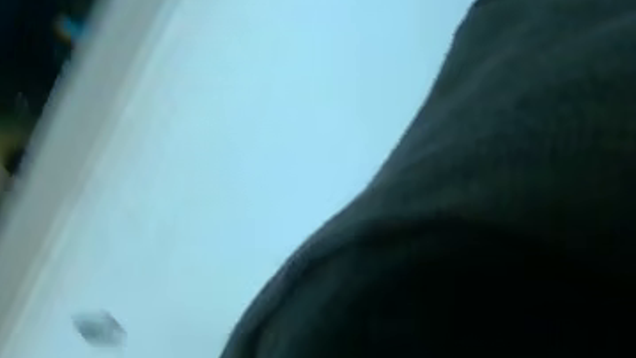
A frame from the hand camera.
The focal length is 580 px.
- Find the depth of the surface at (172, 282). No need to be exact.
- 24 cm
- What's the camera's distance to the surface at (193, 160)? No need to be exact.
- 22 cm
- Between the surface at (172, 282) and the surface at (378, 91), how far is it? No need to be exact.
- 12 cm
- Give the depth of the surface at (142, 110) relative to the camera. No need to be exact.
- 21 cm
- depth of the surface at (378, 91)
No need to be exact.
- 22 cm
